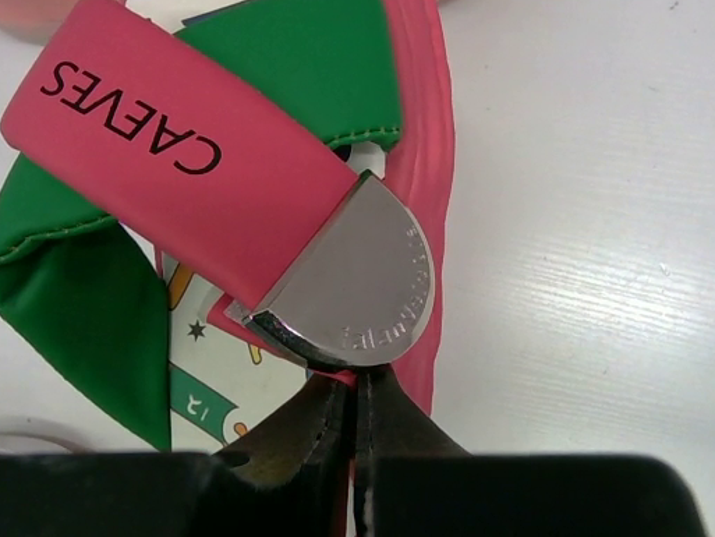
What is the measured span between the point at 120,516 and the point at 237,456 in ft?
0.147

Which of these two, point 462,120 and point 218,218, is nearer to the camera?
point 218,218

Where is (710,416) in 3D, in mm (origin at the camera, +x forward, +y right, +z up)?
(300, 200, -84)

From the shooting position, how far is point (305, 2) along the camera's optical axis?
0.434 ft

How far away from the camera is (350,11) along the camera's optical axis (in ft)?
0.433

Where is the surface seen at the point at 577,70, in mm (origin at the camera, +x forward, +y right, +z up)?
(323, 130, 117)

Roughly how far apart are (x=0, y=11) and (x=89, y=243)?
296 mm

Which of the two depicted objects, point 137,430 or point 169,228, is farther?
point 137,430

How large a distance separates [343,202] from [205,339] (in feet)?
0.232

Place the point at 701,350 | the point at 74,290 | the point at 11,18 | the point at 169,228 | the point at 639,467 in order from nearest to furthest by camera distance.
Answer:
the point at 639,467
the point at 169,228
the point at 74,290
the point at 701,350
the point at 11,18

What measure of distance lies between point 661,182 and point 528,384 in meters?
0.140

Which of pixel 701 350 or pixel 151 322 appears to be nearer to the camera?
pixel 151 322

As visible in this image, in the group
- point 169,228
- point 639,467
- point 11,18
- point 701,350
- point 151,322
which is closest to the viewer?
point 639,467

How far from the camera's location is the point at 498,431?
0.315 m

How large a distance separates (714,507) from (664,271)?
0.444ft

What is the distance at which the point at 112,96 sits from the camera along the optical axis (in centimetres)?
11.3

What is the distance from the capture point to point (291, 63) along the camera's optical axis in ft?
0.420

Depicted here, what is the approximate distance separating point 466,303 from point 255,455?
0.851 feet

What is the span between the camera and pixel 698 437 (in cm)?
30.0

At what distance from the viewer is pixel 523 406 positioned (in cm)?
31.4

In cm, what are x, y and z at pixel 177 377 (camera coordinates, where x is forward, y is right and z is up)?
(16.7, -5.4, -3.3)

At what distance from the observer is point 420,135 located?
13.9 cm

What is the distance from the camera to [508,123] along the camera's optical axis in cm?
32.7
